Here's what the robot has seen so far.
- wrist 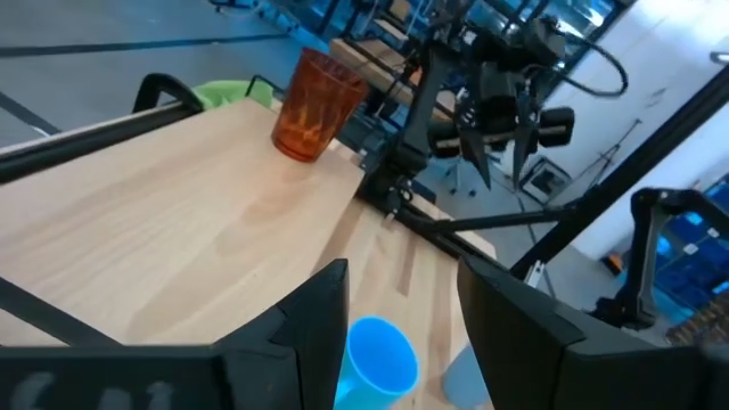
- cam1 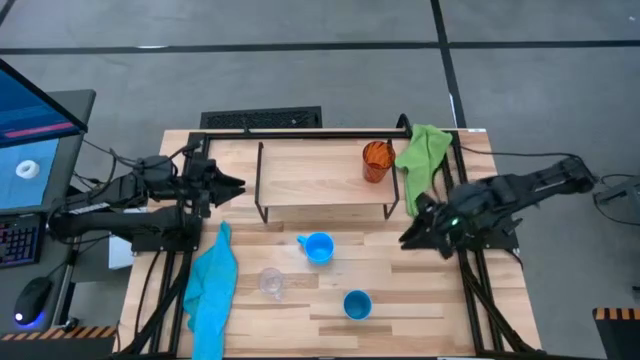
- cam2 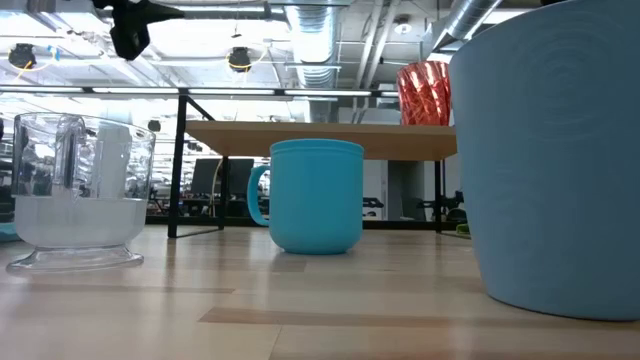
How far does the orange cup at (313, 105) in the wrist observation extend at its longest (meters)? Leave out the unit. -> 0.134
